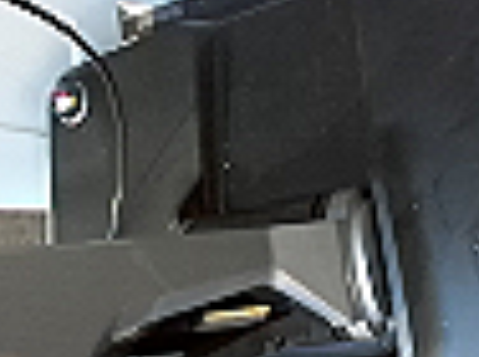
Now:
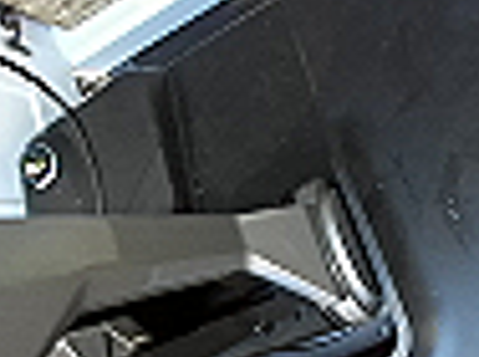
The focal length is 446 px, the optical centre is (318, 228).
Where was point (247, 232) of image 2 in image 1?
[276, 245]
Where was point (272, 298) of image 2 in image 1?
[290, 313]
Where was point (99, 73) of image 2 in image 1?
[146, 8]
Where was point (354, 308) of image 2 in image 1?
[364, 329]
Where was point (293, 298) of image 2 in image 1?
[308, 315]
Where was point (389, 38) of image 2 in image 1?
[457, 51]
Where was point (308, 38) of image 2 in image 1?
[371, 31]
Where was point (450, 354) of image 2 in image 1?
out of view
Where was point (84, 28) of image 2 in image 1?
out of view
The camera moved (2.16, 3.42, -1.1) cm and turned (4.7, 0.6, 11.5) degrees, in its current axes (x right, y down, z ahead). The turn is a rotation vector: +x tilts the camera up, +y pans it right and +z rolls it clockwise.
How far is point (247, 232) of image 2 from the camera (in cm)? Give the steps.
Match in image 1: (276, 245)
Lens distortion: small
Without the rotation = (276, 245) rotated by (-4.7, -0.6, -11.5) degrees = (279, 290)
Parallax in y = 290 - 232 = 58 px
Pixels from centre = 290 - 228 = 62 px
Depth = (focal length × move down - pixels from centre × move ahead) / parallax = (446 × 3.42 - 62 × (-1.1)) / 58 = (1525.32 - (-68.2)) / 58 = 1593.52 / 58 = 27.5 cm
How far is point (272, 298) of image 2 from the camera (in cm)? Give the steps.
Match in image 1: (290, 313)
Lens distortion: small
Without the rotation = (290, 313) rotated by (-4.7, -0.6, -11.5) degrees = (306, 356)
Parallax in y = 356 - 298 = 58 px
Pixels from centre = 356 - 228 = 128 px
Depth = (focal length × move down - pixels from centre × move ahead) / parallax = (446 × 3.42 - 128 × (-1.1)) / 58 = (1525.32 - (-140.8)) / 58 = 1666.12 / 58 = 28.7 cm
